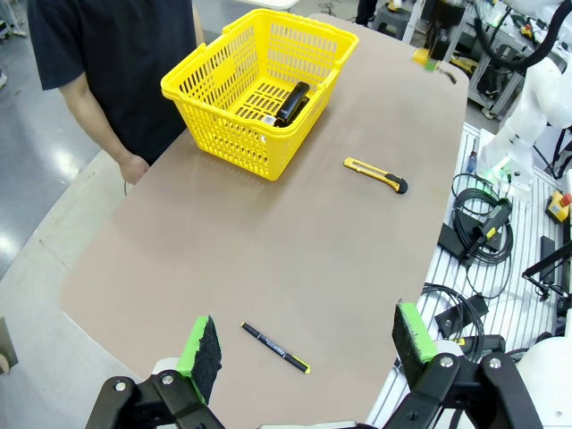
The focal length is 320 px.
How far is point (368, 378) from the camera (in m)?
0.477
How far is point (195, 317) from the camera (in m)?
0.508
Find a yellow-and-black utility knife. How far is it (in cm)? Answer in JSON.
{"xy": [390, 179], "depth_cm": 65.0}
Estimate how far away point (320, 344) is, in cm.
50.1
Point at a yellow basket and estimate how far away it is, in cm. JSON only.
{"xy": [235, 80], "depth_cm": 68.5}
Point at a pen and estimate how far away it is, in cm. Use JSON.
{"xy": [279, 350], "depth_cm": 48.5}
